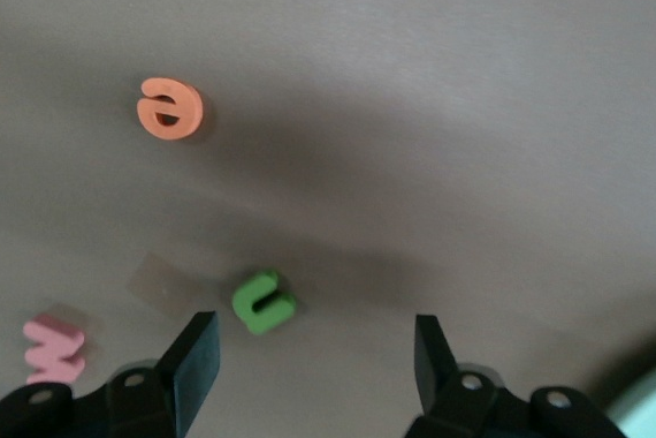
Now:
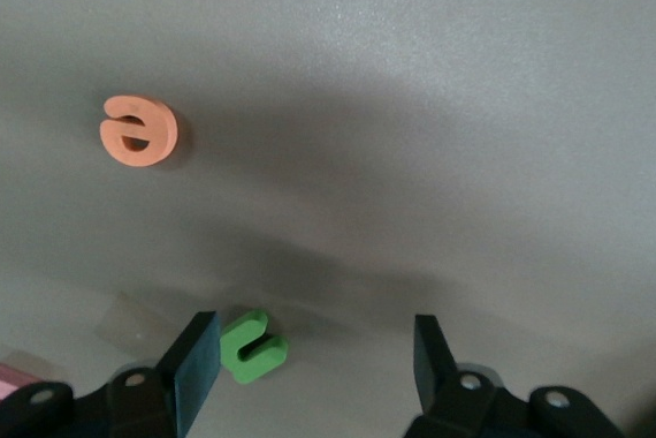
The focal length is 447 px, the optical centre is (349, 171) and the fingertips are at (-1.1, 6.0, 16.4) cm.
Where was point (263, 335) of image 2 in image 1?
[274, 291]
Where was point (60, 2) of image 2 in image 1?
out of view
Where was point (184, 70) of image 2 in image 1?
[210, 57]
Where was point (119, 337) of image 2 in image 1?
[146, 292]
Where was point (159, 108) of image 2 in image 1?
[188, 90]
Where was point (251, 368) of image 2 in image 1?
[263, 320]
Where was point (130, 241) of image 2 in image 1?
[159, 206]
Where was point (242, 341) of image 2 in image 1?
[256, 295]
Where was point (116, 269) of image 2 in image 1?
[146, 230]
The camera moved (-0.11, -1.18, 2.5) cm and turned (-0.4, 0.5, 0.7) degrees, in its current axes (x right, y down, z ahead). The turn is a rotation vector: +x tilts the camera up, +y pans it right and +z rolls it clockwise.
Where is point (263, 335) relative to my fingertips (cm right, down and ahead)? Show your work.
In image 1: (274, 291)
Lens distortion: small
Corrected for the turn = (274, 291) rotated by (0.4, -0.5, -0.7) degrees = (272, 289)
Disparity in y = 289 - 335 = -46 px
Pixels from centre = 289 - 171 = 118 px
Depth = (focal length * move down - pixels from centre * move ahead) / disparity = (447 * (-1.18) - 118 * 2.5) / (-46) = (-527.46 - 295) / (-46) = -822.46 / (-46) = 17.9 cm
Right of the camera = (x - centre x) * depth / focal length = (263 - 349) * 17.9 / 447 = -3.4 cm
Down from the camera = (y - centre y) * depth / focal length = (335 - 171) * 17.9 / 447 = 6.6 cm
From the fingertips = (right, down, depth) - fingertips = (-3.4, 6.6, 17.9) - (-1.1, 6.0, 16.4) = (-2.3, 0.6, 1.5) cm
Between the fingers? maybe
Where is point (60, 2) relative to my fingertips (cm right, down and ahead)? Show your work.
In image 1: out of view, so can't triangulate
Depth: about 15.7 cm
Right of the camera: about -10.3 cm
Down from the camera: about -6.0 cm
From the fingertips = (right, down, depth) - fingertips = (-10.3, -6.0, 15.7) - (-1.1, 6.0, 16.4) = (-9.2, -12.0, -0.7) cm
Between the fingers? no
